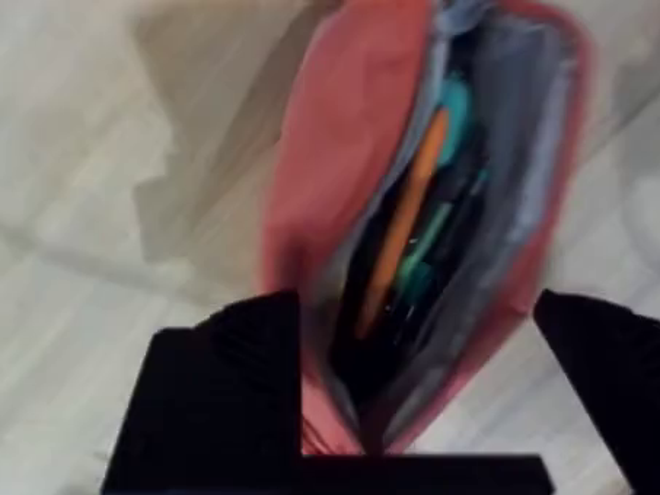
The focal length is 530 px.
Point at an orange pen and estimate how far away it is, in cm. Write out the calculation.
Location: (421, 172)
Endpoints: (359, 338), (445, 109)
Apparent span = √((445 - 359)² + (338 - 109)²) = 245 px
Physical span ≈ 11.1 cm
Distance from the camera = focal length × physical span / apparent span = 530 × 11.1 / 245 = 24.0 cm
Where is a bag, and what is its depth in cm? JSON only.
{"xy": [388, 44], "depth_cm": 17.6}
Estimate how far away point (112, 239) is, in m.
0.256
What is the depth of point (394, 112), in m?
0.181
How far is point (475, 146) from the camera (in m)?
0.218
